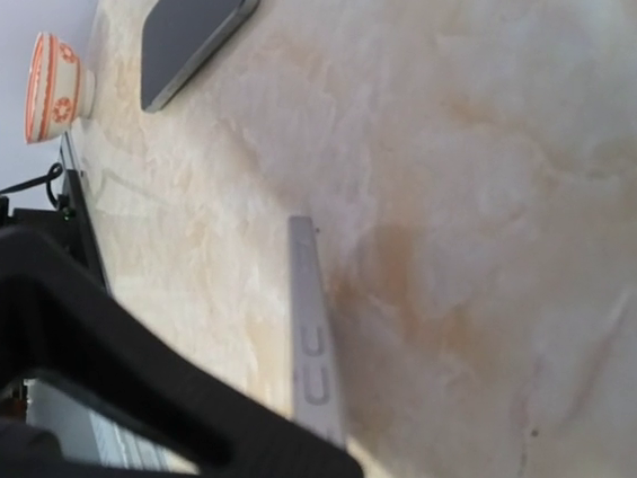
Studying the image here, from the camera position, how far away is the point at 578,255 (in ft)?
0.387

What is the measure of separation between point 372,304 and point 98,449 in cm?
37.0

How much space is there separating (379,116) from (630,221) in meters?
0.089

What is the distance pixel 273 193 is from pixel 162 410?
0.533 feet

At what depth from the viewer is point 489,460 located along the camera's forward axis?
134 millimetres

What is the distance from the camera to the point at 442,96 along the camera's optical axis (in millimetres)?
154

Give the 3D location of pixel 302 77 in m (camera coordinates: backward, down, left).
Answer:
(-0.215, -0.062, 0.006)

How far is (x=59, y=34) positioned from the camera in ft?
1.965

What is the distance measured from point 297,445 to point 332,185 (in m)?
0.137

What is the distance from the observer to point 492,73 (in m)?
0.140

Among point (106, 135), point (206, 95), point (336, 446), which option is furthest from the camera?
point (106, 135)

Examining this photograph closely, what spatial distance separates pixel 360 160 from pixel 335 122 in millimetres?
21

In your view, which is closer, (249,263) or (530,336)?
(530,336)

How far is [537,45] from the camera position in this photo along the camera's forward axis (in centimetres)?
12.9

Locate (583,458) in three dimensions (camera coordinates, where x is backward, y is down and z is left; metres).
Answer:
(-0.113, 0.047, -0.057)

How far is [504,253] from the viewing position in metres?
0.135

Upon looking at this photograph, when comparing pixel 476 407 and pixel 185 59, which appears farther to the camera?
pixel 185 59

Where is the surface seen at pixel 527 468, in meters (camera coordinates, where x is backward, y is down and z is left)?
(-0.125, 0.053, -0.049)

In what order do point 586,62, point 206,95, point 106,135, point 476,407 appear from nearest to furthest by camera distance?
point 586,62 < point 476,407 < point 206,95 < point 106,135

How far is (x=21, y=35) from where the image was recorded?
0.580 metres

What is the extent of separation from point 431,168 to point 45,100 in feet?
1.471

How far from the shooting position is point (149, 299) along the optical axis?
354 mm

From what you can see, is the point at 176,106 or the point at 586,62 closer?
the point at 586,62
